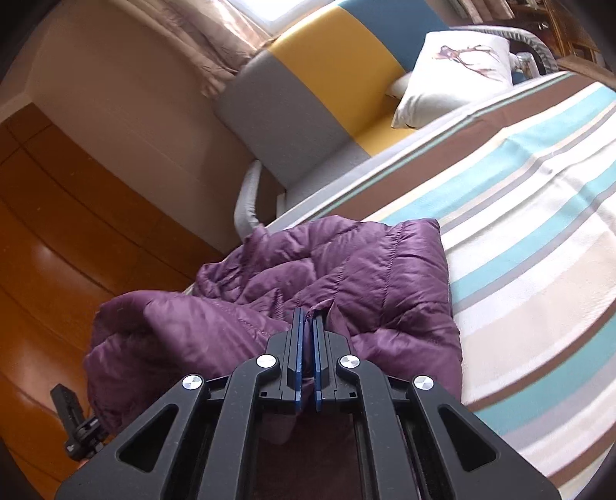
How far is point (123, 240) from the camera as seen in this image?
1102mm

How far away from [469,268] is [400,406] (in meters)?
0.136

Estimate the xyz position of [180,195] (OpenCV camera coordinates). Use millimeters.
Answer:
(-866, -408, 1380)

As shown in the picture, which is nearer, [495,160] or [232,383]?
[232,383]

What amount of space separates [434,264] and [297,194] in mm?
802

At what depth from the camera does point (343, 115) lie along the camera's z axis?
2.624ft

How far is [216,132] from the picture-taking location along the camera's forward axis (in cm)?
109.8

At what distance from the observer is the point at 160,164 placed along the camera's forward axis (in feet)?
3.913

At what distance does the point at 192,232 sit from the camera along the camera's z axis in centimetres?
162.0

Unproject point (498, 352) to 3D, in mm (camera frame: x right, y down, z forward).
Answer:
(124, 63, 108)

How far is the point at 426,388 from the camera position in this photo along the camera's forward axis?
6.3cm

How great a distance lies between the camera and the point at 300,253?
258mm

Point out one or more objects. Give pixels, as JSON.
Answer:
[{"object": "white printed pillow", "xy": [454, 73]}, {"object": "jacket", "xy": [308, 277]}]

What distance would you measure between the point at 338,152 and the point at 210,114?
74.5cm

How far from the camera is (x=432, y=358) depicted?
107 mm

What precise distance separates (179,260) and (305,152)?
109.4 centimetres

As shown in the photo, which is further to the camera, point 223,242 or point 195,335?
point 223,242

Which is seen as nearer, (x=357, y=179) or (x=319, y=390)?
(x=319, y=390)
